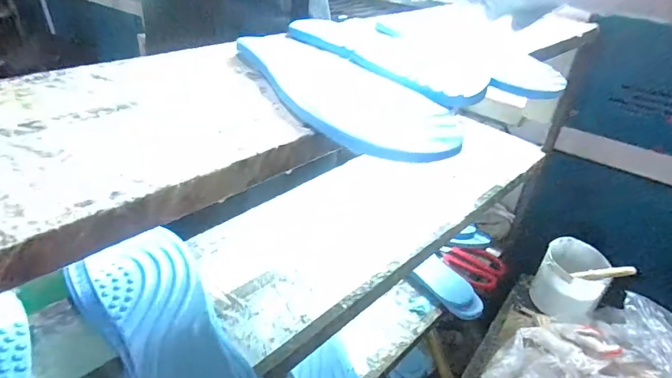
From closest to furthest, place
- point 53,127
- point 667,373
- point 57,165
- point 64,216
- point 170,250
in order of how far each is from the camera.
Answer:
point 64,216
point 57,165
point 53,127
point 170,250
point 667,373

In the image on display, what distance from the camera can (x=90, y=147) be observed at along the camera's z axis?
210mm

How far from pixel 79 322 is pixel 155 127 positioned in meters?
0.235

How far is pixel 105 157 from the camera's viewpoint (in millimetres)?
203

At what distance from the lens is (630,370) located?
51.6 centimetres

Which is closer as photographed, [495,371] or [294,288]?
[294,288]

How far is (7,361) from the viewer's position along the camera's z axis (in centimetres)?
28.8

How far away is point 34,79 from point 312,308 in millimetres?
289

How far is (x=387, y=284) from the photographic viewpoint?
418 millimetres

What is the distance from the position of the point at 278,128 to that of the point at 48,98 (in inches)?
5.90

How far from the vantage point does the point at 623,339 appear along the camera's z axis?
51.5 cm

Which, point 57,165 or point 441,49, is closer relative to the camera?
point 57,165

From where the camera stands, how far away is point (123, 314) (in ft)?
1.093

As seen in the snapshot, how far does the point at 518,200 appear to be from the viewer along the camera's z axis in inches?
29.89

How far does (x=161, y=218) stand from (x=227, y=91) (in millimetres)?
124

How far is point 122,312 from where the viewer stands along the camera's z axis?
33.4 centimetres

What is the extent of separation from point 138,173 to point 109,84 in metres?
0.125

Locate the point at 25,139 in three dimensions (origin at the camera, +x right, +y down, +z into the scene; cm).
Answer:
(-16.1, -2.6, 20.8)

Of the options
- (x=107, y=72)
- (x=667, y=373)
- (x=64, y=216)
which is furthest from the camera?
(x=667, y=373)

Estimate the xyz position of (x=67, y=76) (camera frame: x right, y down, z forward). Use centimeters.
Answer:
(-19.3, -8.1, 28.8)

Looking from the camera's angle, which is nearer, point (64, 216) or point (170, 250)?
point (64, 216)

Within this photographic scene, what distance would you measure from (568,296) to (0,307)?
0.649 meters

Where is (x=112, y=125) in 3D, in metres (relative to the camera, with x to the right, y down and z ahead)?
(-0.129, -0.037, 0.232)
